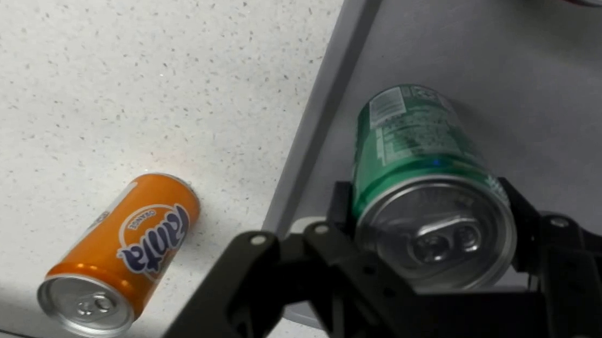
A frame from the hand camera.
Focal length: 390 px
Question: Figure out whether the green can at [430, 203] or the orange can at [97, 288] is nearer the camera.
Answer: green can

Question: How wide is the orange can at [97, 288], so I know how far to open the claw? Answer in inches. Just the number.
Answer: 2.2

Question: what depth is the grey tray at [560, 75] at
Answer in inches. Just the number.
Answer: 9.7

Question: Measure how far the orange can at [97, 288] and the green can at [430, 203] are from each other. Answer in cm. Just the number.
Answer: 19.9

